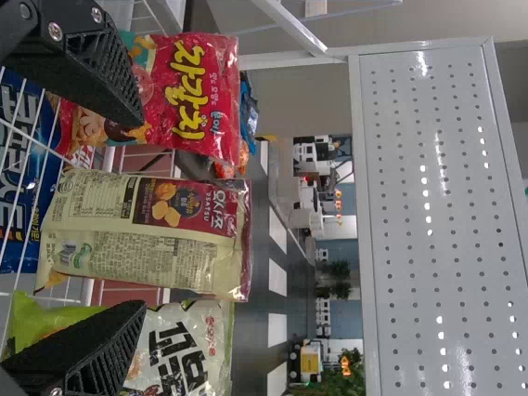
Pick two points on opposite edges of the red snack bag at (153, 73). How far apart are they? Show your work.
Actual size ≈ 13.7 cm
Edge pixels: (148, 143), (156, 35)
Size in the image = √((156 − 148)² + (143 − 35)²) = 108 px
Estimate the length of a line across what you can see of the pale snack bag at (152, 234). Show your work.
Actual size ≈ 22.5 cm
Edge pixels: (42, 228), (250, 240)
Size in the image = √((250 − 42)² + (240 − 228)²) = 208 px
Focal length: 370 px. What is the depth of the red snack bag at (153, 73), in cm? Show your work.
Distance from the camera = focal length × actual size / size in the image = 370 × 13.7 / 108 = 46.9 cm
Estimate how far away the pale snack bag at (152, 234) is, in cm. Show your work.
Distance from the camera = focal length × actual size / size in the image = 370 × 22.5 / 208 = 40.0 cm
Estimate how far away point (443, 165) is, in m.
0.44
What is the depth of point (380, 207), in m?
0.43
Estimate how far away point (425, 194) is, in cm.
43.1
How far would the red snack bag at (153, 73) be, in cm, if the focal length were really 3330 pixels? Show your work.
Distance from the camera = focal length × actual size / size in the image = 3330 × 13.7 / 108 = 422.4 cm
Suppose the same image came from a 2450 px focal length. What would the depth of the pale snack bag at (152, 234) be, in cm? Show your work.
Distance from the camera = focal length × actual size / size in the image = 2450 × 22.5 / 208 = 265.0 cm
